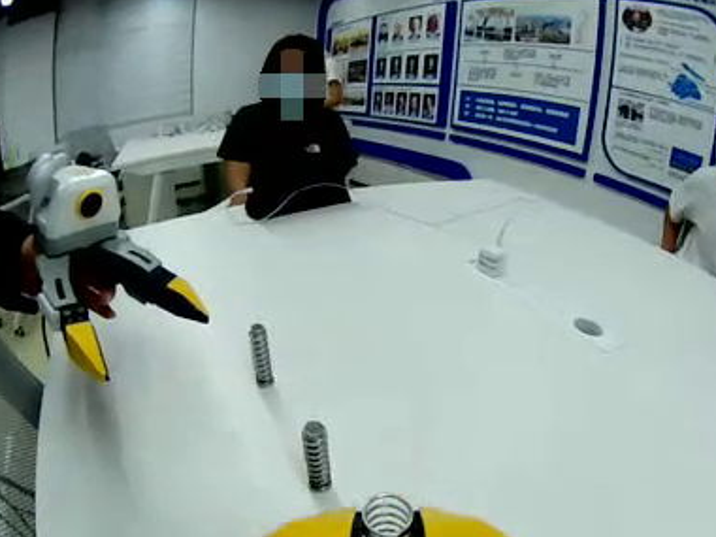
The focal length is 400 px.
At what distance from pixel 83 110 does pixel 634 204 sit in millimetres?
4809

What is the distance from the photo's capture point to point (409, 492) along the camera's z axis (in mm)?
231

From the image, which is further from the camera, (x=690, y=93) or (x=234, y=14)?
(x=234, y=14)

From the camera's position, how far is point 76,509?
0.191 meters

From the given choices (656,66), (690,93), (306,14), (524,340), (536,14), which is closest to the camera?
(524,340)

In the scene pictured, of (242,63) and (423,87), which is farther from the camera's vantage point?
(242,63)

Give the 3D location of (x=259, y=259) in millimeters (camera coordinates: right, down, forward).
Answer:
(-147, -16, 581)

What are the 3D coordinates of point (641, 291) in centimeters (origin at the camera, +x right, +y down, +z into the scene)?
(46.7, 2.2, 53.8)

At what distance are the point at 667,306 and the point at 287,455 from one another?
608 millimetres

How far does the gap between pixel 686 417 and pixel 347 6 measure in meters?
4.611

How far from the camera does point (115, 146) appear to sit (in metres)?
3.611

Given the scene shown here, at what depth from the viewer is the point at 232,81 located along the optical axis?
4119 mm

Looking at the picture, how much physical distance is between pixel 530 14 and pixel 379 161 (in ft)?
6.870

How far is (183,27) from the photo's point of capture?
353.0cm

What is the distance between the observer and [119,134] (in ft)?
11.796

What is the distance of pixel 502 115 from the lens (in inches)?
95.37

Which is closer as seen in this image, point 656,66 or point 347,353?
point 347,353

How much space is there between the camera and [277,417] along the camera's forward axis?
29.5 cm

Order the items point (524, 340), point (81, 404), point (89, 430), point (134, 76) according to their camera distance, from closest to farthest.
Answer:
point (89, 430), point (81, 404), point (524, 340), point (134, 76)

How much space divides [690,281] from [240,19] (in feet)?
15.871

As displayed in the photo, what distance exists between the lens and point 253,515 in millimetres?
212

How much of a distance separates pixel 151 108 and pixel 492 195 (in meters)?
4.058

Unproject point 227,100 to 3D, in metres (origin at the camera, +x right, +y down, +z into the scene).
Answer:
(-1.523, -1.975, 4.169)
